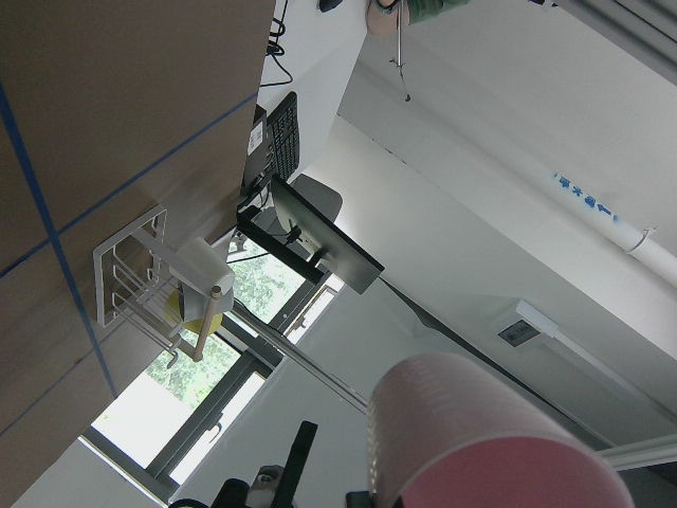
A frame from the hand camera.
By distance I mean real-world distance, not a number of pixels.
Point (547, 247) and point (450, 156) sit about 65.5 cm from each other.
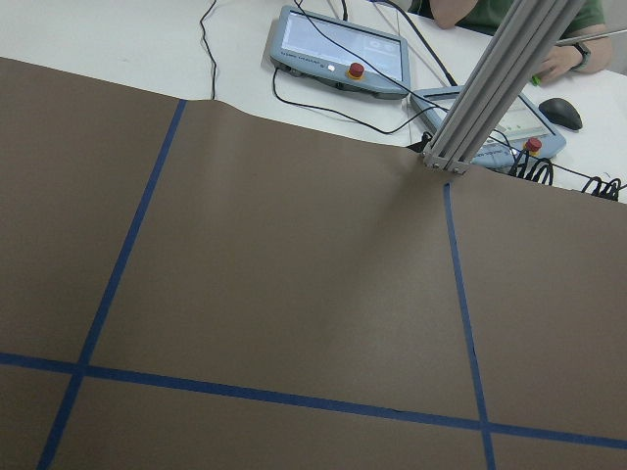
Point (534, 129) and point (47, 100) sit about 89.8 cm from each other.
